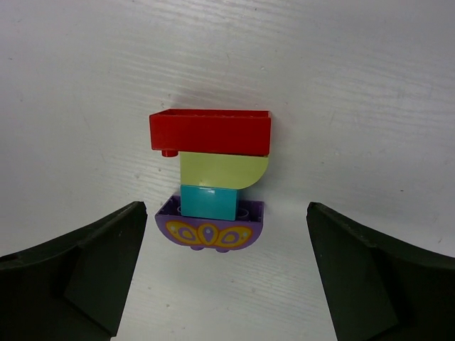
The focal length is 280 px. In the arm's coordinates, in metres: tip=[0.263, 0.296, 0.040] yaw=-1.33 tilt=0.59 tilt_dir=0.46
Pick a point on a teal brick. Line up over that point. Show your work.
Teal brick: at (210, 202)
Where the gripper would land: (226, 204)
Offset right in the image ≈ -0.009 m
Offset up in the image ≈ 0.000 m
Image right, in the arm's axes = (cos(yaw), sin(yaw)) = (cos(-1.33), sin(-1.33)) = (0.238, -0.971)
Image up, in the arm's axes = (-sin(yaw), cos(yaw)) = (0.971, 0.238)
Move = offset right × image right + offset up × image up = -0.009 × (0.238, -0.971) + 0.000 × (0.971, 0.238) = (-0.002, 0.009) m
Goal = tip + move = (0.263, 0.296) + (-0.002, 0.009) = (0.261, 0.305) m
Distance to move = √((-0.002)² + 0.009²) = 0.009 m
Already lined up (within 0.02 m)? 0.009 < 0.02, so yes
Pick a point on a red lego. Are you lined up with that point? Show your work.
Red lego: at (200, 131)
Where the gripper would land: (226, 204)
Offset right in the image ≈ -0.014 m
Offset up in the image ≈ 0.040 m
Image right, in the arm's axes = (cos(yaw), sin(yaw)) = (cos(-1.33), sin(-1.33)) = (0.238, -0.971)
Image up, in the arm's axes = (-sin(yaw), cos(yaw)) = (0.971, 0.238)
Move = offset right × image right + offset up × image up = -0.014 × (0.238, -0.971) + 0.040 × (0.971, 0.238) = (0.036, 0.023) m
Goal = tip + move = (0.263, 0.296) + (0.036, 0.023) = (0.299, 0.319) m
Distance to move = √(0.036² + 0.023²) = 0.043 m
Lined up (within 0.02 m)? 0.043 ≥ 0.02, so no
